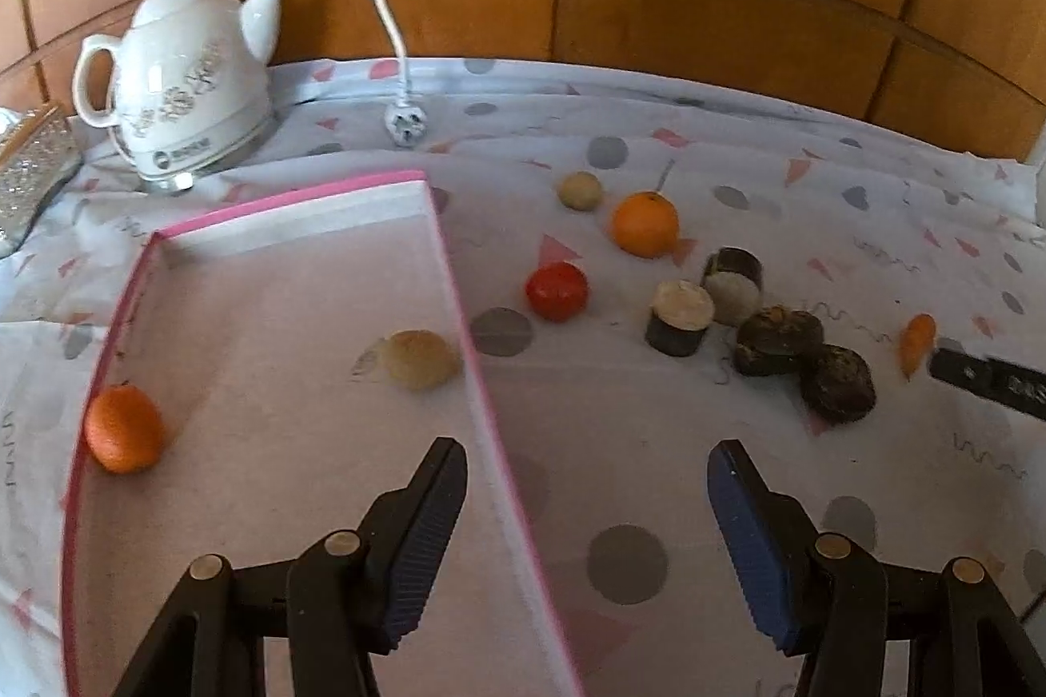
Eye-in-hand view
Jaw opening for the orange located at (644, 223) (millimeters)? 39 millimeters.
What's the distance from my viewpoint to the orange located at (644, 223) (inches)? 10.8 inches.
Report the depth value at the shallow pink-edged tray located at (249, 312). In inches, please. 8.4 inches.
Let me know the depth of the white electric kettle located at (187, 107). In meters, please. 0.258 meters.
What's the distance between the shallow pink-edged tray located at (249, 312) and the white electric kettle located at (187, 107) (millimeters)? 209 millimeters.
